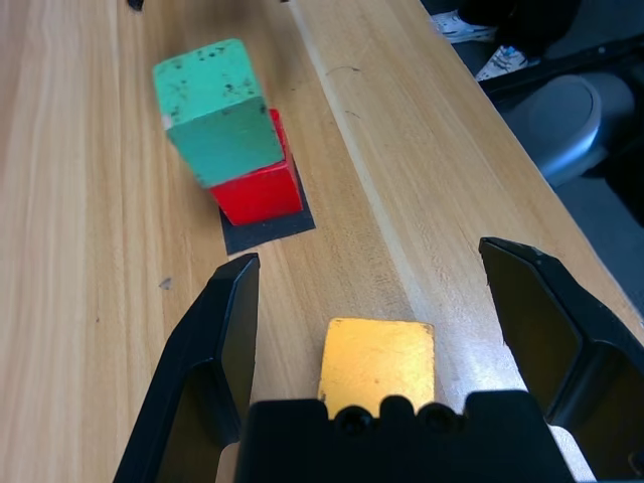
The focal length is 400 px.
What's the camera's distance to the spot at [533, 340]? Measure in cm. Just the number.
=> 9.2
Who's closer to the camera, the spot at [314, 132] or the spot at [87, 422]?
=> spot at [87, 422]
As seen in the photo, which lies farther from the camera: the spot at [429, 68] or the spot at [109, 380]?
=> spot at [429, 68]
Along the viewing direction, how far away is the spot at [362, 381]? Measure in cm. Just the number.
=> 13.5
